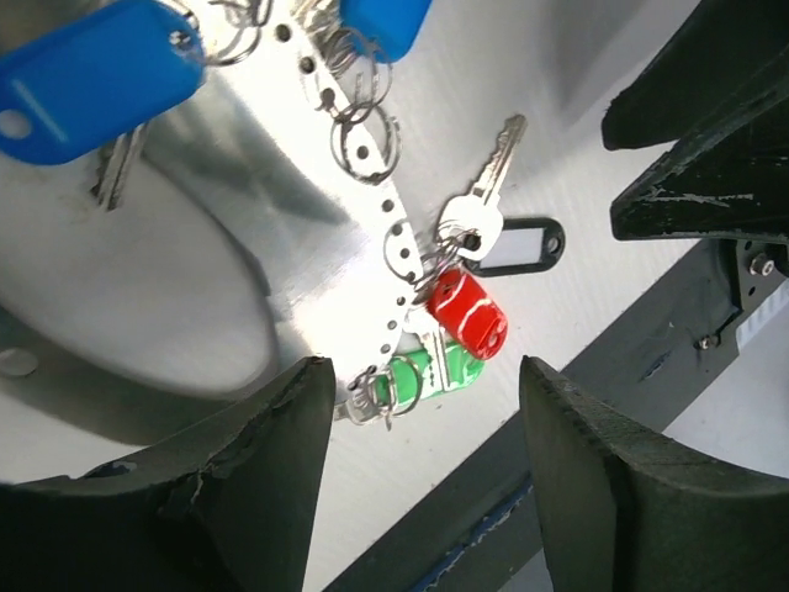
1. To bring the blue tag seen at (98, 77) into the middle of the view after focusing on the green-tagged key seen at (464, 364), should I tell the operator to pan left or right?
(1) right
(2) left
2
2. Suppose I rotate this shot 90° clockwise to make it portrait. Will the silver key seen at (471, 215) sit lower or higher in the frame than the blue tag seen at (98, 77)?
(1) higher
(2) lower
2
